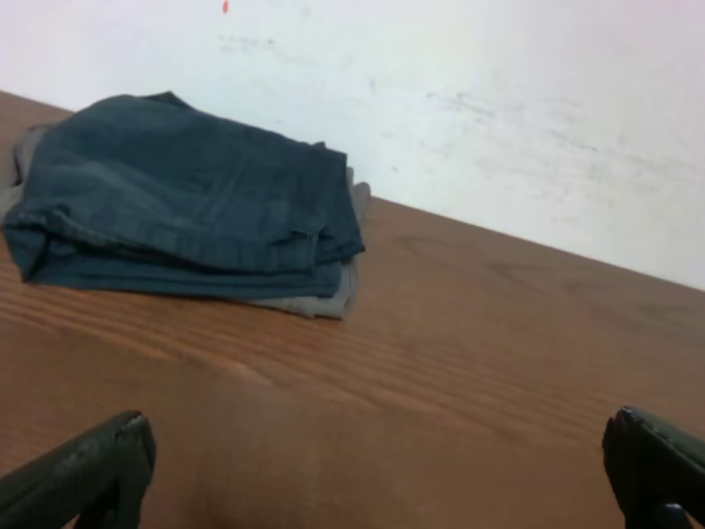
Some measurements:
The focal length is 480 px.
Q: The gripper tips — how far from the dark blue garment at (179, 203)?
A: 337 millimetres.
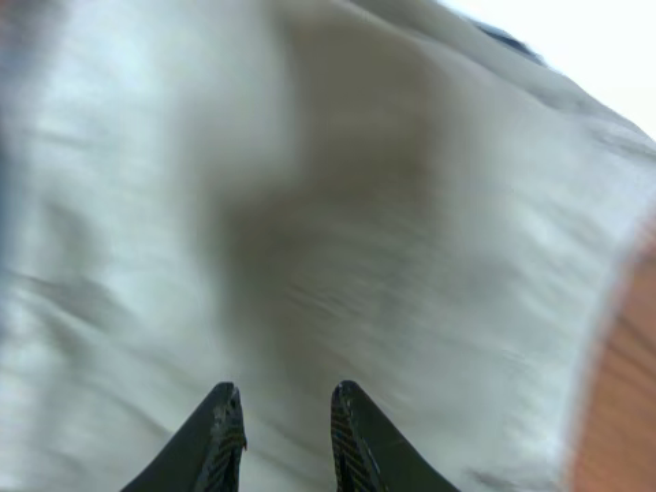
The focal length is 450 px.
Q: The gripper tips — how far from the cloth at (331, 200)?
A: 181 millimetres.
